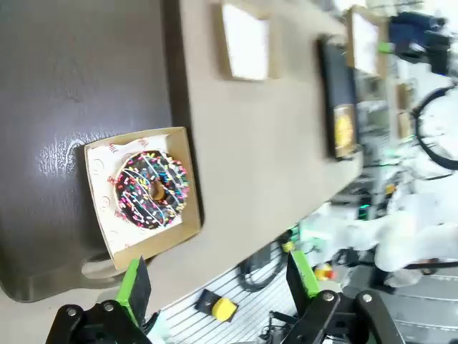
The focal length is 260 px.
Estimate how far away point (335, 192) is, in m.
0.80
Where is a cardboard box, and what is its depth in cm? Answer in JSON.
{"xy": [164, 240], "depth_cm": 32.0}
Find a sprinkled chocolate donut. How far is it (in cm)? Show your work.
Position in the image: (152, 186)
Edges: (132, 221), (171, 157)
Span in pixels = √((171 − 132)² + (221 − 157)²) = 75 px
Actual span ≈ 8.9 cm
Distance from the camera = focal length × actual span ÷ span in pixels = 260 × 8.9 ÷ 75 = 30.9 cm
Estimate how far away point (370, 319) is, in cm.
7.5
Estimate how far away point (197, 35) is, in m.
0.38
